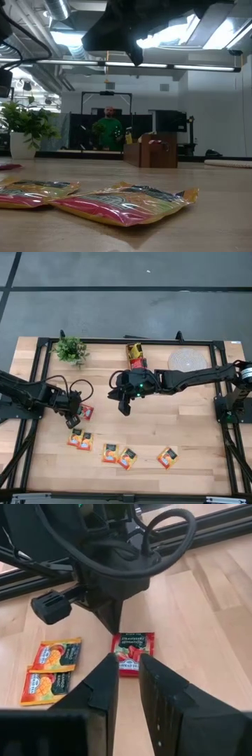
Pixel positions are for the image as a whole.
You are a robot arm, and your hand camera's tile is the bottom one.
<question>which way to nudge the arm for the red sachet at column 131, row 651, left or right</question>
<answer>right</answer>
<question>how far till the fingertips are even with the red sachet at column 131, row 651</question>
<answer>210 millimeters</answer>
